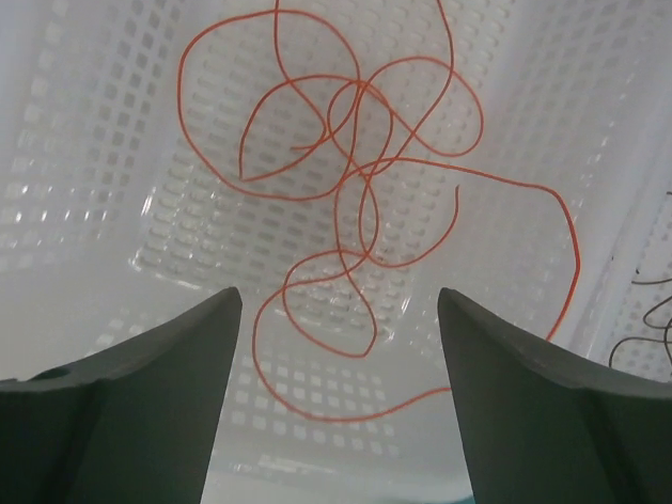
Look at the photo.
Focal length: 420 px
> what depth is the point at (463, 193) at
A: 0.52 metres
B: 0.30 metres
B
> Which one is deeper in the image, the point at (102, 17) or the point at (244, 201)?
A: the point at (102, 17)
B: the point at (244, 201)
B
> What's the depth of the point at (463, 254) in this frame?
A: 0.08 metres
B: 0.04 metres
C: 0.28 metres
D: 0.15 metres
C
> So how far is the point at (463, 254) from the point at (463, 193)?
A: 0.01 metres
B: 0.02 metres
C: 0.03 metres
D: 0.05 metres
D
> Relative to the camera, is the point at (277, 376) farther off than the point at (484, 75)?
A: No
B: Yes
A
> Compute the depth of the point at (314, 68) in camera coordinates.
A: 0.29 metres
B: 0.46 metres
A
